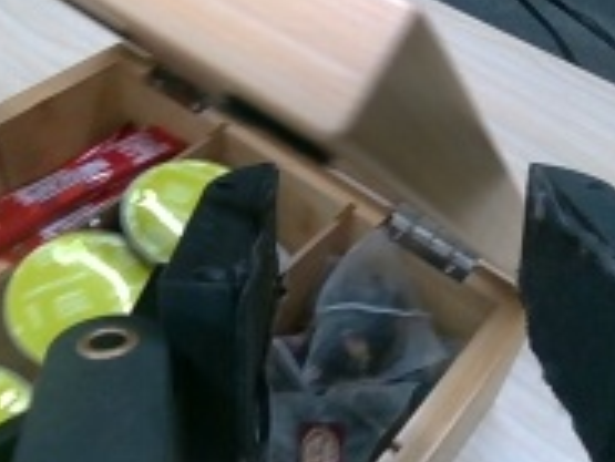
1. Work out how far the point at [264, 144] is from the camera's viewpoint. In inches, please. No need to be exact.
12 inches
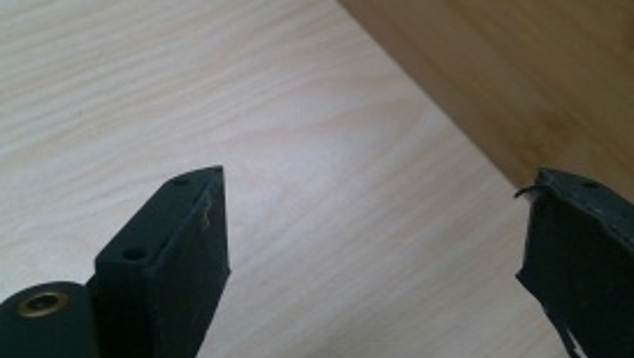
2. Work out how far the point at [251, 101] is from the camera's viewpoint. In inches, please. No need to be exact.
7 inches
